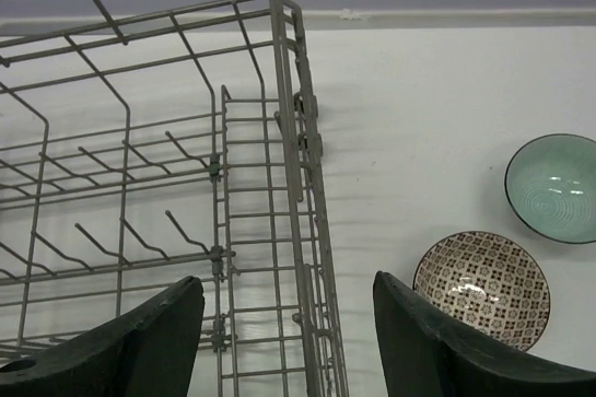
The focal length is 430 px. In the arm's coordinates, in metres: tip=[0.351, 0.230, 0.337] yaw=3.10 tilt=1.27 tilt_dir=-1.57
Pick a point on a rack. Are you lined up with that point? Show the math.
Rack: at (139, 153)
Spot straight below the gripper: (318, 326)
Gap right in the image ~ -0.219 m
Gap up in the image ~ 0.228 m
Image right, in the arm's axes = (cos(yaw), sin(yaw)) = (cos(3.10), sin(3.10)) = (-0.999, 0.042)
Image up, in the arm's axes = (-sin(yaw), cos(yaw)) = (-0.042, -0.999)
Move = gap right * image right + gap up * image up = -0.219 * (-0.999, 0.042) + 0.228 * (-0.042, -0.999) = (0.209, -0.237) m
New position = tip + move = (0.351, 0.230) + (0.209, -0.237) = (0.560, -0.007) m
Distance to move = sqrt(0.209**2 + (-0.237)**2) = 0.316 m
Lined up (within 0.02 m)? 0.316 >= 0.02, so no
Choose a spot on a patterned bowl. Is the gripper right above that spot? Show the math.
Patterned bowl: at (477, 275)
Spot straight below the gripper: (318, 326)
Gap right in the image ~ 0.137 m
Gap up in the image ~ 0.079 m
Image right, in the arm's axes = (cos(yaw), sin(yaw)) = (cos(3.10), sin(3.10)) = (-0.999, 0.042)
Image up, in the arm's axes = (-sin(yaw), cos(yaw)) = (-0.042, -0.999)
Move = gap right * image right + gap up * image up = 0.137 * (-0.999, 0.042) + 0.079 * (-0.042, -0.999) = (-0.140, -0.073) m
New position = tip + move = (0.351, 0.230) + (-0.140, -0.073) = (0.211, 0.157) m
Distance to move = sqrt((-0.140)**2 + (-0.073)**2) = 0.158 m
Lined up (within 0.02 m)? 0.158 >= 0.02, so no
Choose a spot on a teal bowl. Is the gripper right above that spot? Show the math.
Teal bowl: at (569, 187)
Spot straight below the gripper: (318, 326)
Gap right in the image ~ 0.235 m
Gap up in the image ~ 0.160 m
Image right, in the arm's axes = (cos(yaw), sin(yaw)) = (cos(3.10), sin(3.10)) = (-0.999, 0.042)
Image up, in the arm's axes = (-sin(yaw), cos(yaw)) = (-0.042, -0.999)
Move = gap right * image right + gap up * image up = 0.235 * (-0.999, 0.042) + 0.160 * (-0.042, -0.999) = (-0.241, -0.150) m
New position = tip + move = (0.351, 0.230) + (-0.241, -0.150) = (0.110, 0.080) m
Distance to move = sqrt((-0.241)**2 + (-0.150)**2) = 0.284 m
Lined up (within 0.02 m)? 0.284 >= 0.02, so no
